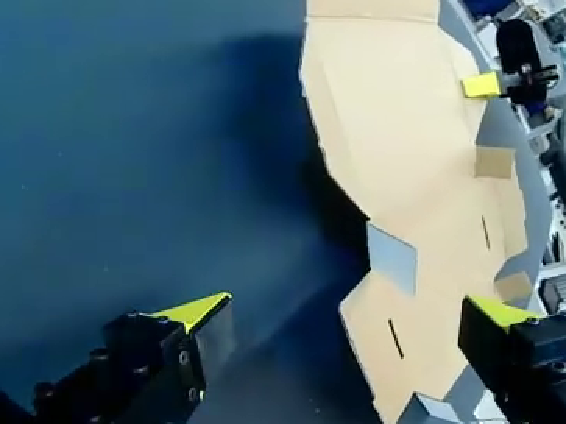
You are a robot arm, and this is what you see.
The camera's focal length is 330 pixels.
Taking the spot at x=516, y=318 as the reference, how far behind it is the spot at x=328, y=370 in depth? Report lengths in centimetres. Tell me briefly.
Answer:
It's 14.6 centimeters farther away.
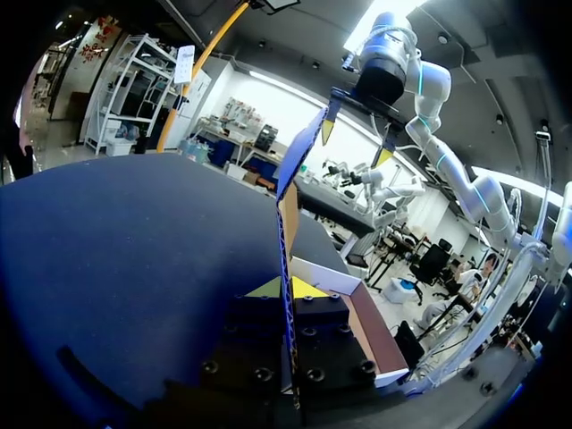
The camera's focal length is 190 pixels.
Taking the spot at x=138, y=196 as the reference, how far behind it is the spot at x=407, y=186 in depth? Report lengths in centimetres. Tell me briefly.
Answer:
It's 102.8 centimeters farther away.
